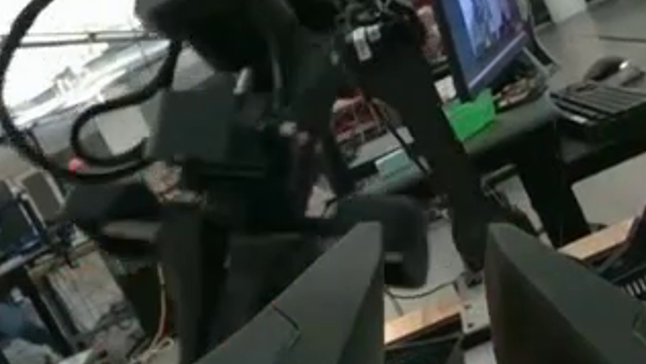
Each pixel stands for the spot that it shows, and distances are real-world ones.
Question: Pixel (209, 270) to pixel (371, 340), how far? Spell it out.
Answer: Twenty-five centimetres.

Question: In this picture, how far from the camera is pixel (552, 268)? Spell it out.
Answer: Eight centimetres.

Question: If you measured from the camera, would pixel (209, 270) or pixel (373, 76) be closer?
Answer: Pixel (209, 270).

